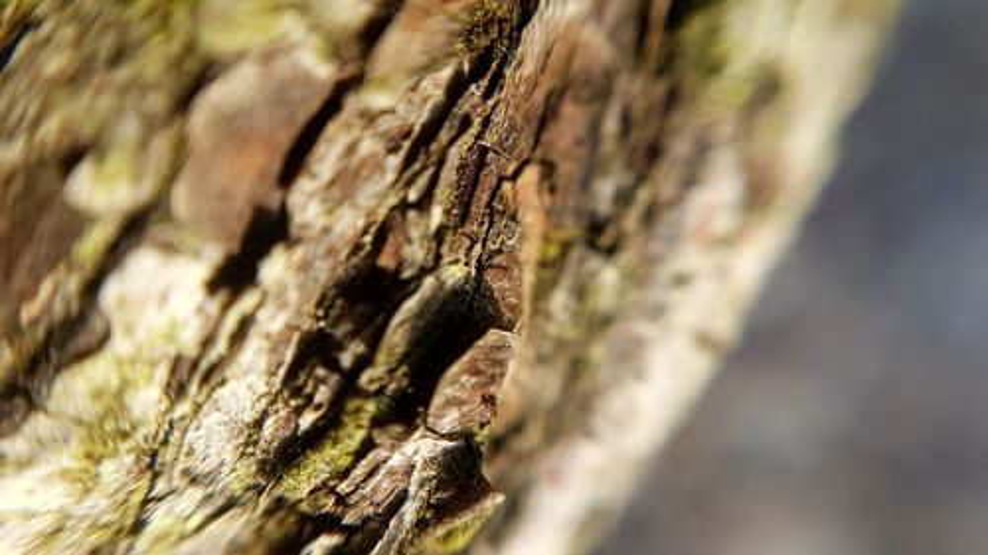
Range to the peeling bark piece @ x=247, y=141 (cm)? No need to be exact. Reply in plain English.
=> Its depth is about 10cm.
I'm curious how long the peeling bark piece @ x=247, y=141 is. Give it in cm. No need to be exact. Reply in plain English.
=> Approximately 2cm.
